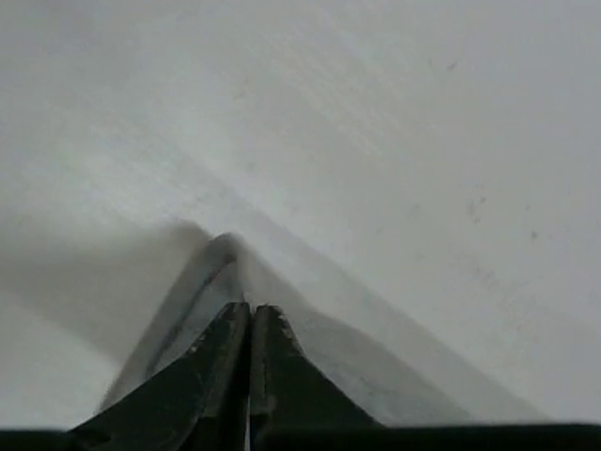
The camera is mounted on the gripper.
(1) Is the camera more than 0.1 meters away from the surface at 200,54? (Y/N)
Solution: Y
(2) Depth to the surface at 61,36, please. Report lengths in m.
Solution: Approximately 0.183 meters
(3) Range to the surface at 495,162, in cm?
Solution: Approximately 28.9 centimeters
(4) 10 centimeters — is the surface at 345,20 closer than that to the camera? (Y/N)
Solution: N
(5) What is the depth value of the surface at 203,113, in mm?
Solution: Approximately 210 millimeters
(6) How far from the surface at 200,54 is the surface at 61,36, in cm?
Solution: Approximately 4.4 centimeters
